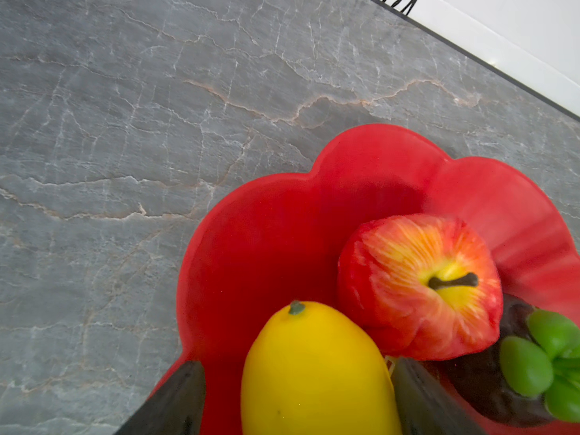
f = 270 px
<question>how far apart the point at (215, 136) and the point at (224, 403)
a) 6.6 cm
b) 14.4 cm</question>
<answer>b</answer>
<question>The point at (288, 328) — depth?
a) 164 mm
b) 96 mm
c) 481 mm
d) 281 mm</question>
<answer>b</answer>
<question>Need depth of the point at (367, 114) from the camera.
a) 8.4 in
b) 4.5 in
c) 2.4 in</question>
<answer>a</answer>
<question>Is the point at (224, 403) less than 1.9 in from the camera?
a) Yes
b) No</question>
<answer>b</answer>
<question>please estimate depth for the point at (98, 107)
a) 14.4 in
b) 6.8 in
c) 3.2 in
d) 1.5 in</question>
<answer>b</answer>
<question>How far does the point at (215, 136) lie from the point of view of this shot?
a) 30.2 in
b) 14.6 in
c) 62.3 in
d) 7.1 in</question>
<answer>d</answer>
